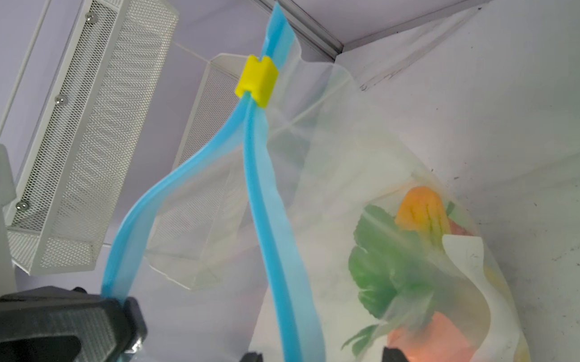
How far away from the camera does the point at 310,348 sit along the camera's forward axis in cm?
9.2

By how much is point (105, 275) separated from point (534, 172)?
352mm

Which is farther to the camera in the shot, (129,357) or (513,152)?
(513,152)

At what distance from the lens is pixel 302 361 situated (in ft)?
0.284

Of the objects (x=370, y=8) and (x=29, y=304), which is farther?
(x=370, y=8)

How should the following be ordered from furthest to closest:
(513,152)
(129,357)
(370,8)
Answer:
(370,8)
(513,152)
(129,357)

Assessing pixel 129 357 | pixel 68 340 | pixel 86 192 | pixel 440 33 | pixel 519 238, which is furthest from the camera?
pixel 440 33

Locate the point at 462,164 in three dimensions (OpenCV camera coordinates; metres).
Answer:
(0.207, -0.018, 0.342)

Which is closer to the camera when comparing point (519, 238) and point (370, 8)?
point (519, 238)

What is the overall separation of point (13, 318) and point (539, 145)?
39.4cm

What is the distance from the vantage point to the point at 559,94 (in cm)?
27.8

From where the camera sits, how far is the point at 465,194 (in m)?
0.329

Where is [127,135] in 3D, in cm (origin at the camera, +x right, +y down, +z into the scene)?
(-19.5, -5.1, 39.1)

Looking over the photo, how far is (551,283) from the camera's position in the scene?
24.1 centimetres

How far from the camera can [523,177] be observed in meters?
0.284

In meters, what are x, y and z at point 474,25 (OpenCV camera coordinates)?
(0.247, -0.193, 0.383)

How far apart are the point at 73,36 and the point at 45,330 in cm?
45.8

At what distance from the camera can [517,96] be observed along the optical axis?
312mm

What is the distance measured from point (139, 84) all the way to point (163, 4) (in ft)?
0.309

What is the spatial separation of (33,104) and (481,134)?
1.900ft

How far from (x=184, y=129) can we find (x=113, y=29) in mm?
203

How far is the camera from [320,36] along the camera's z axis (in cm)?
64.7

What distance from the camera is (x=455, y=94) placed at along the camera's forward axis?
379mm
